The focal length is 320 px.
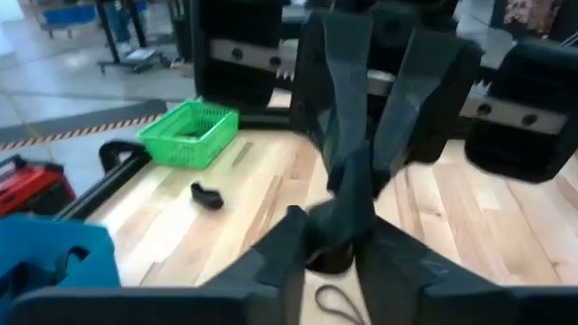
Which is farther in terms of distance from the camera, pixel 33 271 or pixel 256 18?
pixel 33 271

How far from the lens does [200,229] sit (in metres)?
0.386

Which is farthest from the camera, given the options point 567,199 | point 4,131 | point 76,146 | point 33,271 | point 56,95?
point 56,95

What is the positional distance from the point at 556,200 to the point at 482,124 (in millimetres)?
345

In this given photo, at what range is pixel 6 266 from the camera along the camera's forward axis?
12.68 inches

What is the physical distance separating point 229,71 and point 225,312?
15.3 centimetres

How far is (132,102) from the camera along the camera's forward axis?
327.2 cm

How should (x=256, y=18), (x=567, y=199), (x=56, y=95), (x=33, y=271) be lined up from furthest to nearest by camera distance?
(x=56, y=95) > (x=567, y=199) > (x=33, y=271) > (x=256, y=18)

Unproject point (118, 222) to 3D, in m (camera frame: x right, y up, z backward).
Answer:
(-0.213, -0.075, -0.406)

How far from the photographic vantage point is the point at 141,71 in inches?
165.76

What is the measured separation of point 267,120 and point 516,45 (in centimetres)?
49.8

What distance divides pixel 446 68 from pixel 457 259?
269mm

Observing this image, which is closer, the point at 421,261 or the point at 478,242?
the point at 421,261

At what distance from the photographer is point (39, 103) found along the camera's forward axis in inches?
131.96

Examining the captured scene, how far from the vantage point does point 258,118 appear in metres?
0.618

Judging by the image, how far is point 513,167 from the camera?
6.04 inches

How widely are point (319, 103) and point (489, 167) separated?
0.091 m

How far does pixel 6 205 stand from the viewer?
1292 millimetres

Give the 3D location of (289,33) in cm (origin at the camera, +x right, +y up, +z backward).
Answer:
(0.0, 6.3, -15.6)

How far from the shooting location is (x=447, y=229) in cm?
36.1

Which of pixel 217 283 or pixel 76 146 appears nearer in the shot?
pixel 217 283

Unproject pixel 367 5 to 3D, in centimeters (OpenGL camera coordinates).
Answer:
(3.9, 7.8, -15.8)

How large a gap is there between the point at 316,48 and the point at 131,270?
314 millimetres
